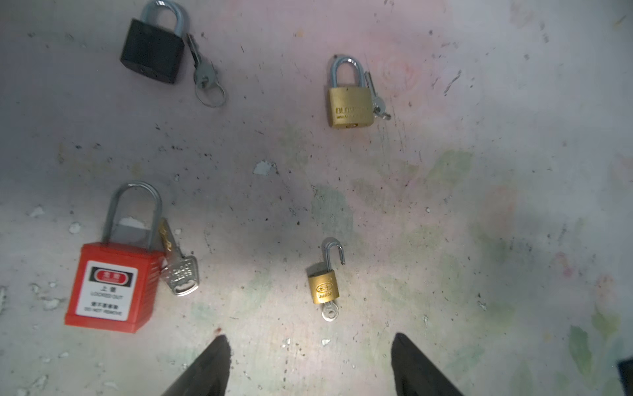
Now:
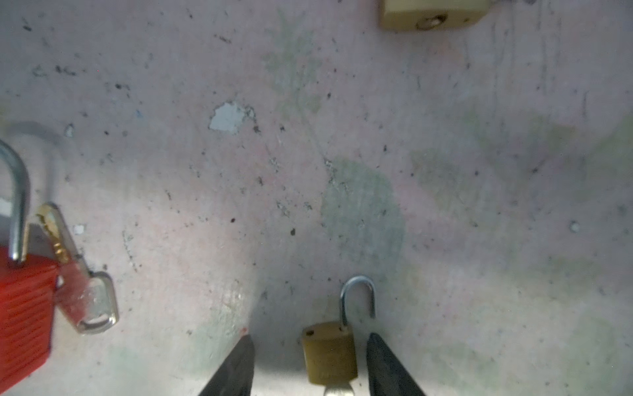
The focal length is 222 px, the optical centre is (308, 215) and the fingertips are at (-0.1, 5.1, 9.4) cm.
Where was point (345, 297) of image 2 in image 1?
[328, 253]
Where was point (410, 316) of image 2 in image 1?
[361, 263]
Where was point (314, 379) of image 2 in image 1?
[316, 300]
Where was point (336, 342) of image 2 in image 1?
[326, 275]
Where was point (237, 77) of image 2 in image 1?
[266, 149]
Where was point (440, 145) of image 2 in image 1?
[364, 176]
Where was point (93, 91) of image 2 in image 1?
[192, 157]
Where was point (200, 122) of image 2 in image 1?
[248, 170]
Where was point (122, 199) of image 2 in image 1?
[205, 212]
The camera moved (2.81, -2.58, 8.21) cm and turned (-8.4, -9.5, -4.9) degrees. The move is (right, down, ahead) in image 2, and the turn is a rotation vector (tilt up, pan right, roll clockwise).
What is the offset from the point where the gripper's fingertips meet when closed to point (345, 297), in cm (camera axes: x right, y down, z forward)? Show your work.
In image 1: (328, 253)
Lens distortion: small
With the camera's turn undone = (328, 253) rotated by (8.4, 9.5, 4.9) degrees = (363, 224)
Parallax in y = 224 − 297 = -73 px
Pixels from centre = 224 − 215 = 9 px
Depth = (focal length × move down − pixels from centre × move ahead) / parallax = (222 × (-2.58) − 9 × 8.21) / (-73) = (-572.76 − 73.89) / (-73) = -646.65 / (-73) = 8.9 cm
Right of the camera ≈ 1.5 cm
Down from the camera ≈ 3.0 cm
Offset = (right, down, depth) − fingertips = (1.5, 3.0, 8.9) − (-0.1, 5.1, 9.4) = (1.6, -2.1, -0.5) cm
Between the fingers? no
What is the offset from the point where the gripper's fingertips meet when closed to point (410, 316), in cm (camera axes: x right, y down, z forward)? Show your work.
In image 1: (361, 263)
Lens distortion: small
With the camera's turn undone = (361, 263) rotated by (8.4, 9.5, 4.9) degrees = (397, 237)
Parallax in y = 237 − 316 = -79 px
Pixels from centre = 237 − 215 = 22 px
Depth = (focal length × move down − pixels from centre × move ahead) / parallax = (222 × (-2.58) − 22 × 8.21) / (-79) = (-572.76 − 180.62) / (-79) = -753.38 / (-79) = 9.5 cm
Right of the camera ≈ 4.4 cm
Down from the camera ≈ 4.0 cm
Offset = (right, down, depth) − fingertips = (4.4, 4.0, 9.5) − (-0.1, 5.1, 9.4) = (4.5, -1.1, 0.1) cm
Between the fingers? maybe
